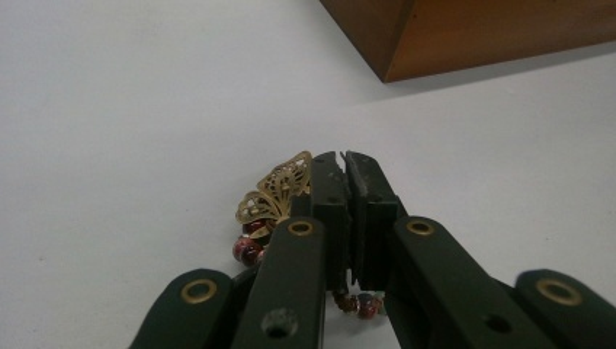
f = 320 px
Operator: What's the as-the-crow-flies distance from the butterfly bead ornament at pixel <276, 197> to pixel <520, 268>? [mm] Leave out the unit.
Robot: 102
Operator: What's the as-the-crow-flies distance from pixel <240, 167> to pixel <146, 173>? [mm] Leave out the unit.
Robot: 39
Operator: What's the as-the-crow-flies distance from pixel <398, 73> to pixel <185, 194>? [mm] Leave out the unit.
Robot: 132
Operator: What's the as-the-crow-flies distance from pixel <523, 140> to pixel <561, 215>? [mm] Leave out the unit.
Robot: 45
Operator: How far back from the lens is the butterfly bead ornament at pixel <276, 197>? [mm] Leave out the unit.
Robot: 100
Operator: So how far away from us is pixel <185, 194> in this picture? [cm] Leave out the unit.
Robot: 12.7
